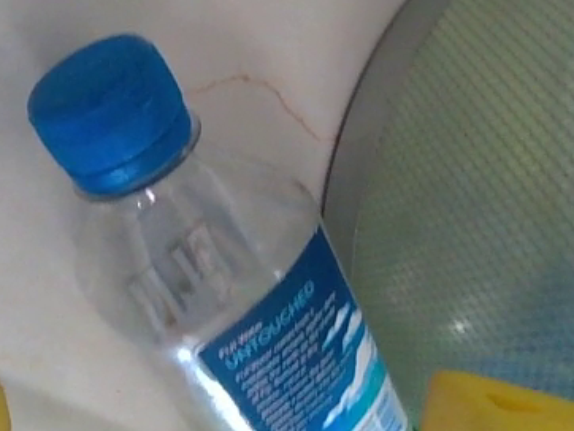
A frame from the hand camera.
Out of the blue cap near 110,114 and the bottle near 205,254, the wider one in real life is the bottle.
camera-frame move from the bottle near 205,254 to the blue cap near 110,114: 2 centimetres left, 3 centimetres up and 1 centimetre back
